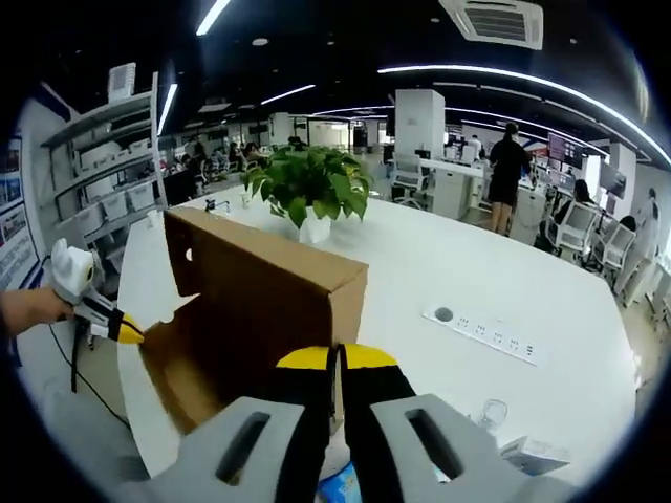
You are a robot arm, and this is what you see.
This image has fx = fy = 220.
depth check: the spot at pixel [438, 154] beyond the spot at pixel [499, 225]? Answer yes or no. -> yes
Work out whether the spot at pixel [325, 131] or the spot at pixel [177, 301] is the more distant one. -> Between the spot at pixel [325, 131] and the spot at pixel [177, 301], the one lying at greater depth is the spot at pixel [325, 131].
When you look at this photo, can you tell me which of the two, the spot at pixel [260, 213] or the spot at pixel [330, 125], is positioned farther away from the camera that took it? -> Depth comparison of the spot at pixel [260, 213] and the spot at pixel [330, 125]: the farther is the spot at pixel [330, 125].
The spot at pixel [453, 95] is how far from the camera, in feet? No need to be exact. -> The spot at pixel [453, 95] is at a depth of 13 feet.
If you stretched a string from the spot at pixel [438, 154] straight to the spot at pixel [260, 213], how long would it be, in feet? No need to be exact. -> As the crow flies, the spot at pixel [438, 154] to the spot at pixel [260, 213] is 17 feet.
